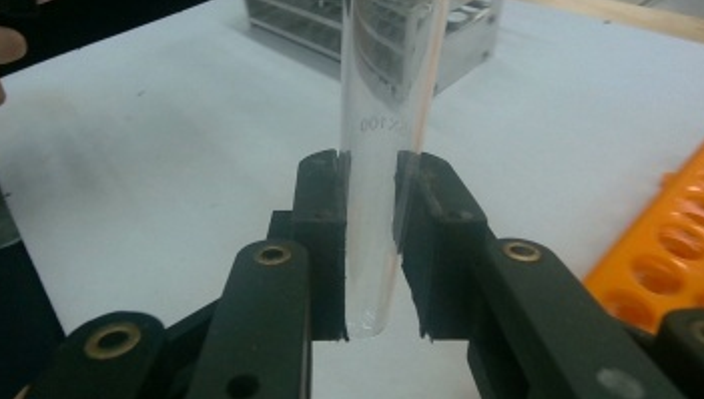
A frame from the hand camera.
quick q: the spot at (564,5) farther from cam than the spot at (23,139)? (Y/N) Y
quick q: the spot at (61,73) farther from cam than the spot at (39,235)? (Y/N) Y
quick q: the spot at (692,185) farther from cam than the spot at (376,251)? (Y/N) Y
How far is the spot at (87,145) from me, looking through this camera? about 34.1 cm
